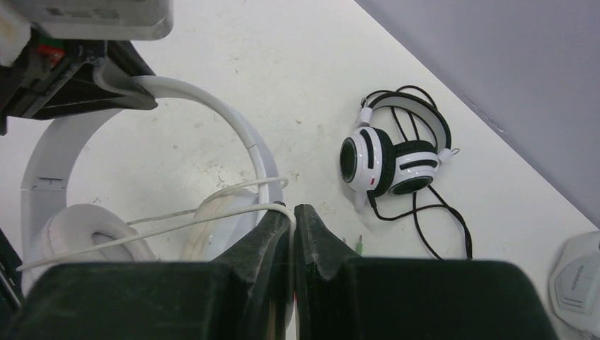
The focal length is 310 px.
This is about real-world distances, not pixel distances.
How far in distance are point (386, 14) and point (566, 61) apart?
31.5 cm

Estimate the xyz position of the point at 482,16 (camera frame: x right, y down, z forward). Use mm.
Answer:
(289, -238, 474)

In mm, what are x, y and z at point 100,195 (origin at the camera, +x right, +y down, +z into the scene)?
(-279, 37, 431)

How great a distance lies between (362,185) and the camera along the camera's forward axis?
425 millimetres

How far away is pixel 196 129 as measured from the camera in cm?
48.5

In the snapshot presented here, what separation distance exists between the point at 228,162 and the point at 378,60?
34.4 centimetres

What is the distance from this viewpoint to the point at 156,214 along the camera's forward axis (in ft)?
1.423

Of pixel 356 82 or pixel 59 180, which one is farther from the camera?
pixel 356 82

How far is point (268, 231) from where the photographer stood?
0.329 feet

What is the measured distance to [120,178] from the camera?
44.3 cm

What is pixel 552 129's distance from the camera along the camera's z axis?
0.496 m

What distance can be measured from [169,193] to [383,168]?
30.5 cm

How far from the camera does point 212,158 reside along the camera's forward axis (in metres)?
0.473

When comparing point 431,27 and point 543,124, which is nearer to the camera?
point 543,124

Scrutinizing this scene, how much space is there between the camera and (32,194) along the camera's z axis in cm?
21.9

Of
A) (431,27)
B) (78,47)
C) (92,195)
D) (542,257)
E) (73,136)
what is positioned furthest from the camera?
(431,27)

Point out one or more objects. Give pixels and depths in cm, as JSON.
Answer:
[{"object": "black-and-white headset", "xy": [392, 163], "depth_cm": 40.6}]

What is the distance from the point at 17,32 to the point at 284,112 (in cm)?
42.5
